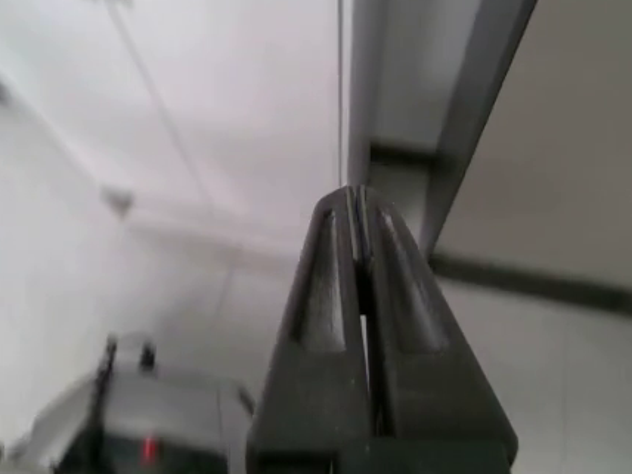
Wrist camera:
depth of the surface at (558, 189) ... 793 millimetres
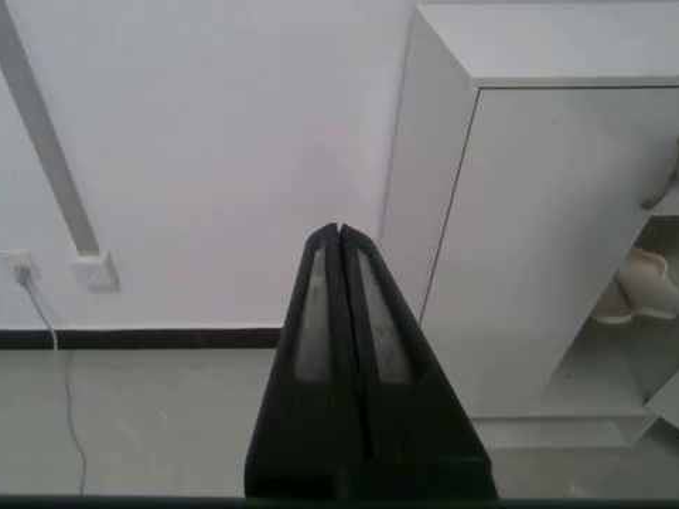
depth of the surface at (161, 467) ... 1030 millimetres
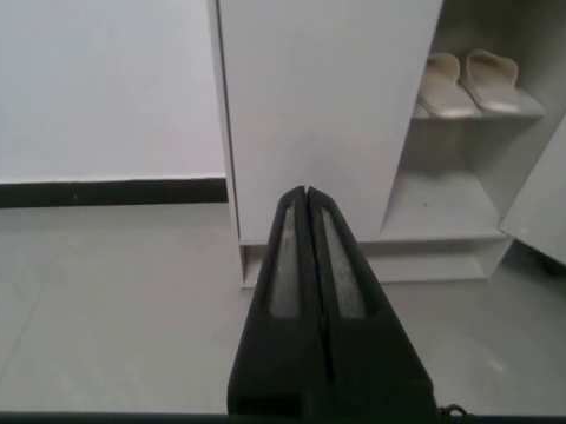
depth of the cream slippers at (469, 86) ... 723 millimetres
